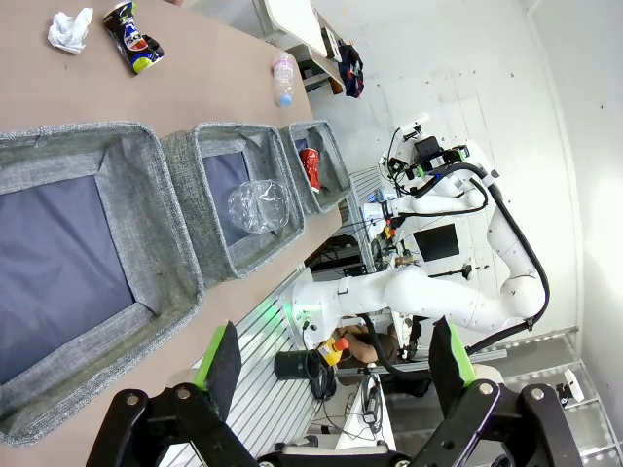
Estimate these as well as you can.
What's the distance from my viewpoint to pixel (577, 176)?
2764 mm
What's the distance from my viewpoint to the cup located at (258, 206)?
659 mm
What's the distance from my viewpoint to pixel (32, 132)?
212 mm
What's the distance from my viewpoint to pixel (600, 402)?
2185 mm
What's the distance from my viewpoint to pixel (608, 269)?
2396 mm
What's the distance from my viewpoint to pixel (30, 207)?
271 mm
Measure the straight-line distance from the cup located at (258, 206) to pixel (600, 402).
3472 mm
